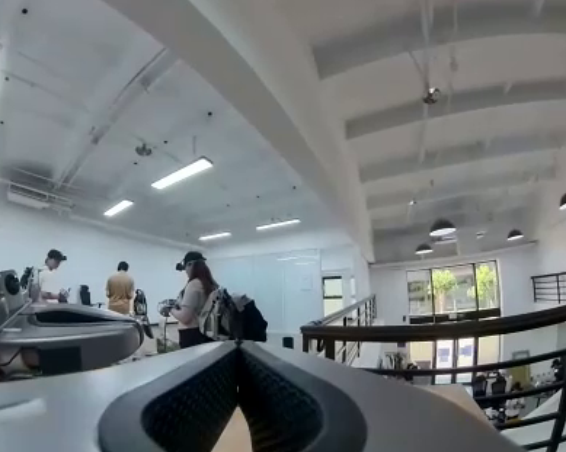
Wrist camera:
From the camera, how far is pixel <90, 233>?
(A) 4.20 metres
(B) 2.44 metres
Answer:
A
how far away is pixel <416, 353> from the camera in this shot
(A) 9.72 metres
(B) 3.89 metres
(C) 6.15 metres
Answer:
C
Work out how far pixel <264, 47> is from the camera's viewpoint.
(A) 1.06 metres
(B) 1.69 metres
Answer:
A
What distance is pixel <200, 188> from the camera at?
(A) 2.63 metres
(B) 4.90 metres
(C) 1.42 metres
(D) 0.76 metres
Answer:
B
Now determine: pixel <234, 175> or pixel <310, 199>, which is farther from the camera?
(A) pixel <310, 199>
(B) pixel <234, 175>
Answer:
A
